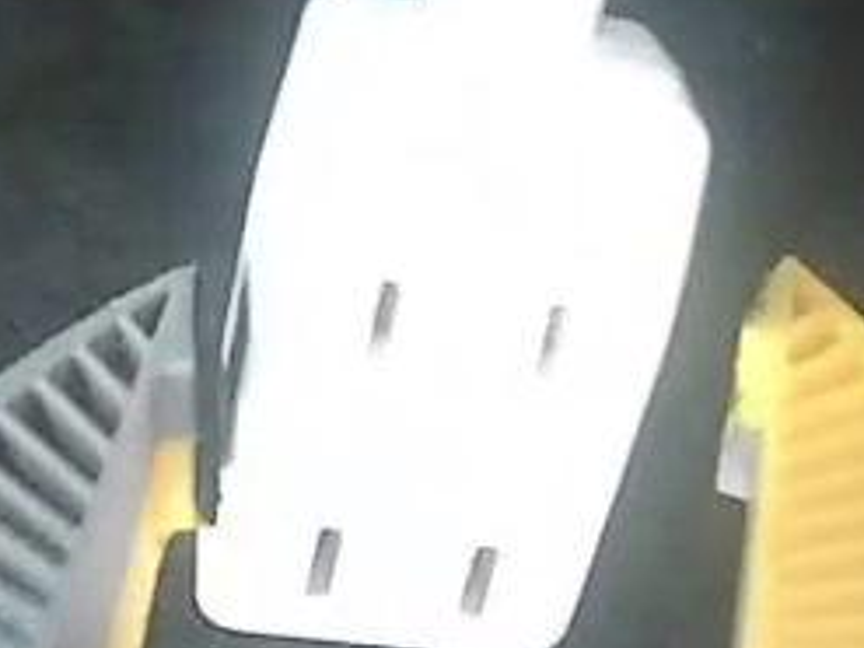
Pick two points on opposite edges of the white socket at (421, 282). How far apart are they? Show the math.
Actual size: about 3.1 cm
Endpoints: (241, 246), (670, 332)
Size in the image = sqrt((670 - 241)^2 + (332 - 246)^2) = 438 px
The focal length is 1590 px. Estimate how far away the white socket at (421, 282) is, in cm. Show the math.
Depth = focal length * actual size / size in the image = 1590 * 3.1 / 438 = 11.3 cm
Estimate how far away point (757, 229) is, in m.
0.13
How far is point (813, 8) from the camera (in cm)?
12.0
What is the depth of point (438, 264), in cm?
11.0
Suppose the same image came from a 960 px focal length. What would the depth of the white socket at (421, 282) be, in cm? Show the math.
Depth = focal length * actual size / size in the image = 960 * 3.1 / 438 = 6.8 cm
